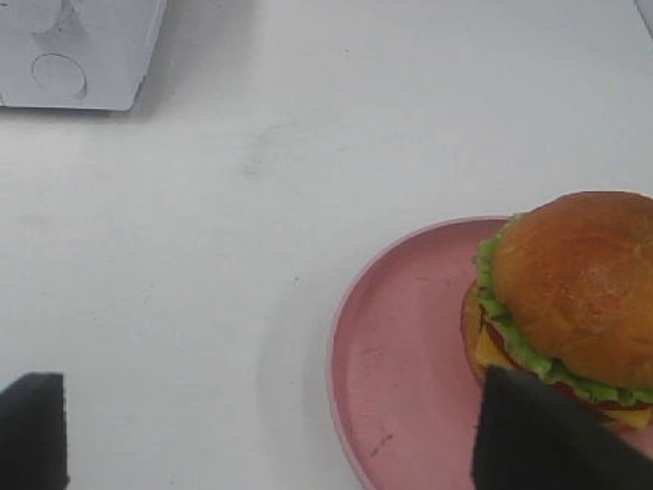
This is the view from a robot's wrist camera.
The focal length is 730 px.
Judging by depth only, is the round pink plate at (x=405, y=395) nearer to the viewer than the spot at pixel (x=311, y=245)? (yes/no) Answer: Yes.
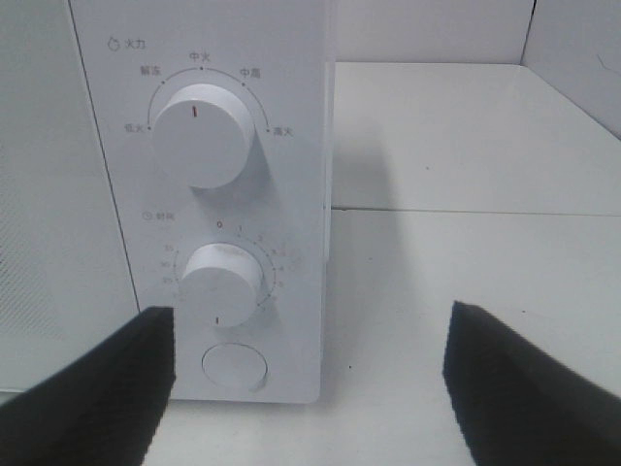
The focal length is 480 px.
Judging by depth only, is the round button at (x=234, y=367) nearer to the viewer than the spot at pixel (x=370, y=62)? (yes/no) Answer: Yes.
